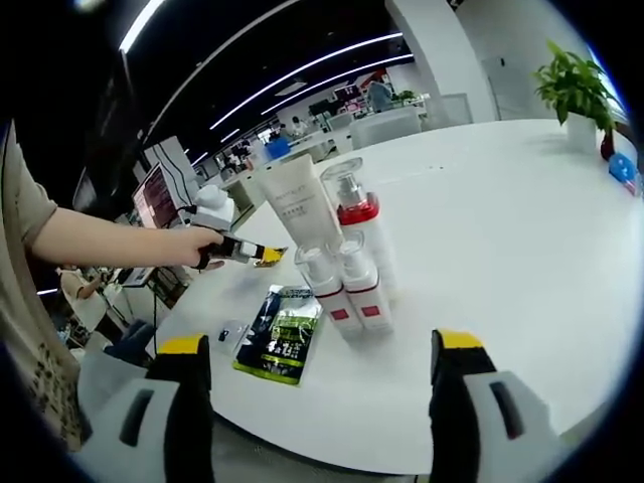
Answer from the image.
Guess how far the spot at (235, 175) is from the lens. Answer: It's roughly 124.8 inches from the lens.
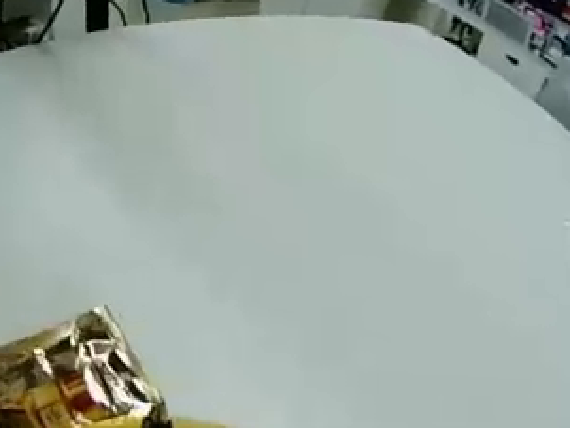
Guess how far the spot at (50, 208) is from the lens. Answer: It's roughly 6.3 inches from the lens.
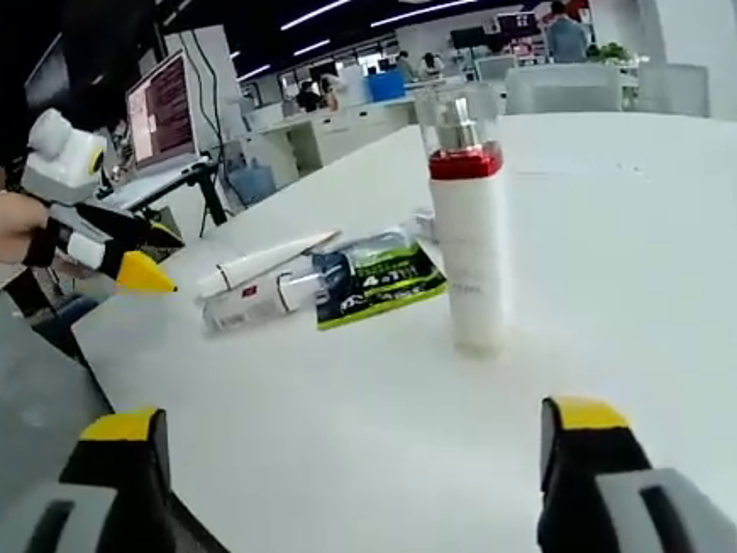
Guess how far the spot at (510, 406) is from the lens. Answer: It's roughly 7.2 inches from the lens.
